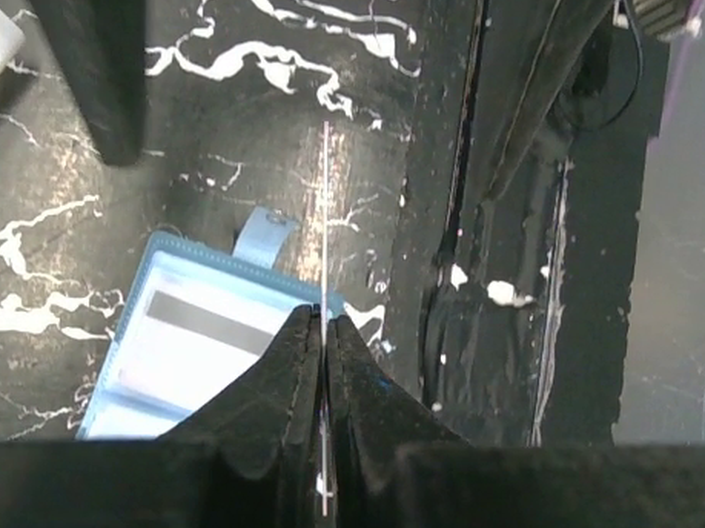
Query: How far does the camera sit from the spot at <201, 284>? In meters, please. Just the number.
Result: 0.326
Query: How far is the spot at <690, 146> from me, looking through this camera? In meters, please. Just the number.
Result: 0.427
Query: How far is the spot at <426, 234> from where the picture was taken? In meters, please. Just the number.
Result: 0.376
